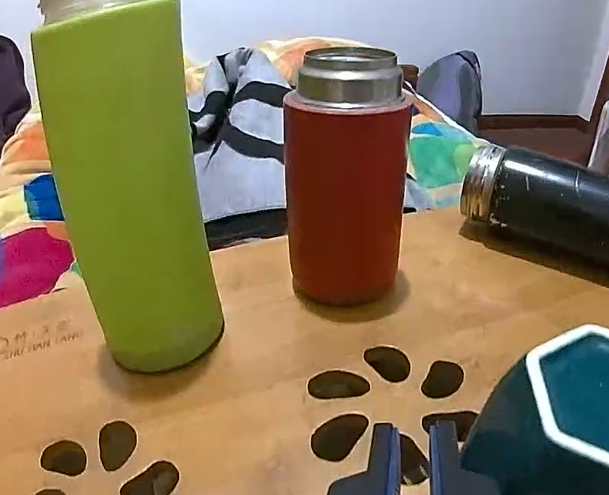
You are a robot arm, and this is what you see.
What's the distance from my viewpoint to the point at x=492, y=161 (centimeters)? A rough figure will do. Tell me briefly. 29 centimetres.
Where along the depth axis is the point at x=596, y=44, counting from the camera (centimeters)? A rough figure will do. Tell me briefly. About 199 centimetres from the camera.
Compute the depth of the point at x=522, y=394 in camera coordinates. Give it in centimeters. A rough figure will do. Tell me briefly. Looks like 9 centimetres.
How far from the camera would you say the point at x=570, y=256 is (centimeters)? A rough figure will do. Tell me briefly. 29 centimetres or so.
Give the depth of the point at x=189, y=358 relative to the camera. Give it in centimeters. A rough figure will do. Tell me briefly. About 22 centimetres.
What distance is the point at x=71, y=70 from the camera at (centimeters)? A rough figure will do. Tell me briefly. Estimated at 15 centimetres.
